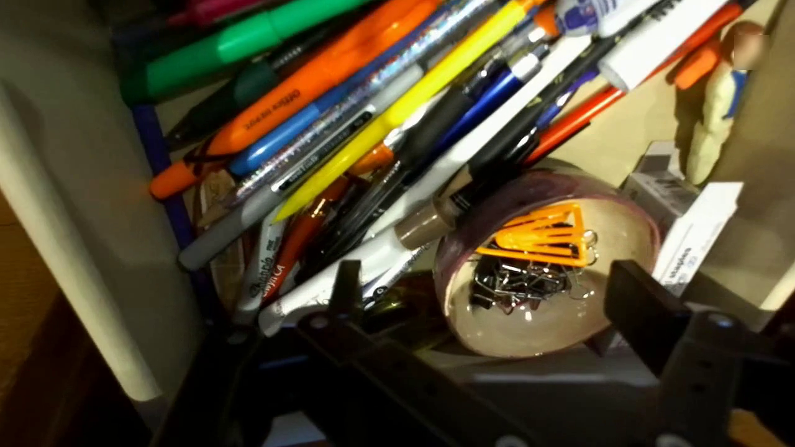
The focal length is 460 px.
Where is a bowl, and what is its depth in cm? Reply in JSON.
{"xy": [522, 332], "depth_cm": 25.2}
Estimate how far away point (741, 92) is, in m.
0.222
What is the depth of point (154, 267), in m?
0.181
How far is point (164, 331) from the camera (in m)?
0.185
